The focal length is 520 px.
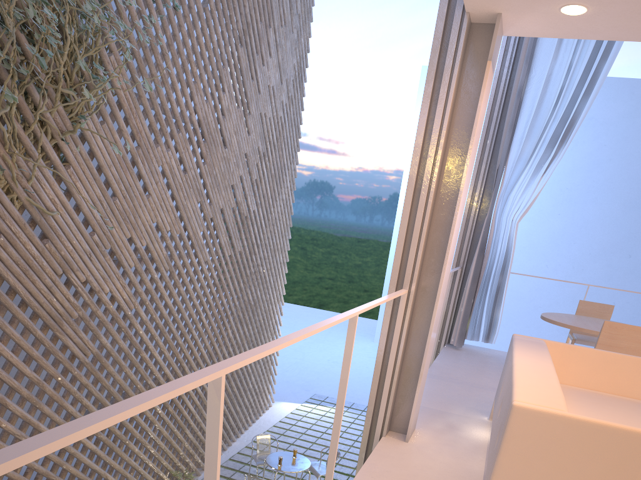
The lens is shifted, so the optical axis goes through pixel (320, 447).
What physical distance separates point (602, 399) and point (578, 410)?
9.3 inches

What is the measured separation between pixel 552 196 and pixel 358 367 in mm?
4091

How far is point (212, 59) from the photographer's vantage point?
3032 mm

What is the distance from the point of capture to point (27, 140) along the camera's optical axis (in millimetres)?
1874

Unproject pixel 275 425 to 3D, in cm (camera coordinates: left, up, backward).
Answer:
(47, 22, -539)

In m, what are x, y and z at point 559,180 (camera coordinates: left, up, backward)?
(-3.73, 4.16, -8.04)

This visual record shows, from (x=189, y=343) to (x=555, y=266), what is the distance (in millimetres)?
7214

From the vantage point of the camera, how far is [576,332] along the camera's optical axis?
10.2 feet

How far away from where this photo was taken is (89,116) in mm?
2136

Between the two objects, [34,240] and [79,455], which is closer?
[34,240]

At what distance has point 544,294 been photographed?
8.65 meters

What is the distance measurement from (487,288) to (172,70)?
2123 mm

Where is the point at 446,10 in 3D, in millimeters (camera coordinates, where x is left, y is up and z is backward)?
(-319, 1103, -1301)

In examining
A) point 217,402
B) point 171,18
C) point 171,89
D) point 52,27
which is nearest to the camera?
point 217,402

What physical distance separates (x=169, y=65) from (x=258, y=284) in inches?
82.8

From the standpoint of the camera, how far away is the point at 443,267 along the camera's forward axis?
1511 mm

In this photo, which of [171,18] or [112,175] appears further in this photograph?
[171,18]

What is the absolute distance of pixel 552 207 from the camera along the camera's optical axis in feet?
26.9

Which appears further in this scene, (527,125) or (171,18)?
(527,125)

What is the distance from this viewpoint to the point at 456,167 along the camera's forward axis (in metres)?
1.47

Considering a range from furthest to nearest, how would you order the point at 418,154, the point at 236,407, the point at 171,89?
the point at 236,407
the point at 171,89
the point at 418,154

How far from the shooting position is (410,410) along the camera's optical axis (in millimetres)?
1767

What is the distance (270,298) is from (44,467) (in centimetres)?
319
